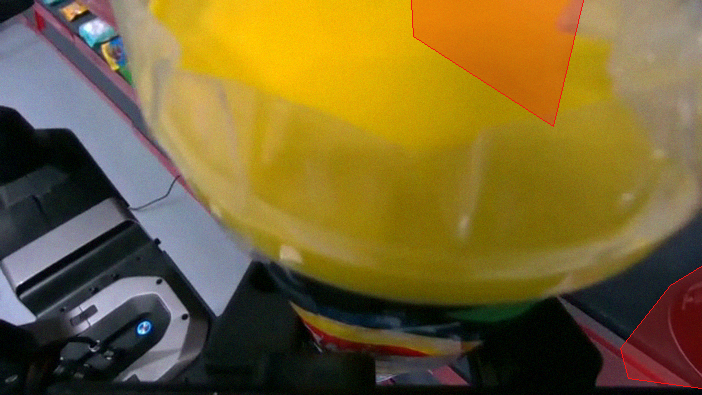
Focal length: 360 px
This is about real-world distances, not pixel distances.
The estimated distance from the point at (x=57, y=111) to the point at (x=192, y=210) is 0.814 metres.
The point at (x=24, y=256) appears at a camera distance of 0.424 metres.
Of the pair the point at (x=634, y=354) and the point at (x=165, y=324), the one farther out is the point at (x=165, y=324).
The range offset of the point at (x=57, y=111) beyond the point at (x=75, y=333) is 1.161 metres.
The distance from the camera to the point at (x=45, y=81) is 1.615 metres.
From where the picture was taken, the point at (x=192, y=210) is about 1.345 metres away.
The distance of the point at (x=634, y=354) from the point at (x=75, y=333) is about 0.481 metres.
